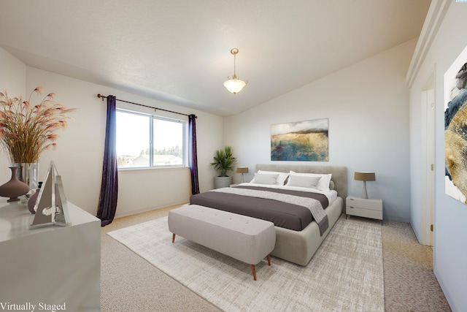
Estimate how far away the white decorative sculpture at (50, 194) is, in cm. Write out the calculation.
Edges: (51, 161), (55, 225)
Actual size ≈ 31.6 cm
Size in the image = √((55 - 51)² + (225 - 161)²) = 64 px
Focal length ≈ 190 px
Distance from the camera = focal length × actual size / size in the image = 190 × 31.6 / 64 = 93.8 cm
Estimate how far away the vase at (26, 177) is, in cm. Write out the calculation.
Edges: (30, 163), (30, 190)
Actual size ≈ 20.5 cm
Size in the image = 190 - 163 = 27 px
Distance from the camera = focal length × actual size / size in the image = 190 × 20.5 / 27 = 144.3 cm
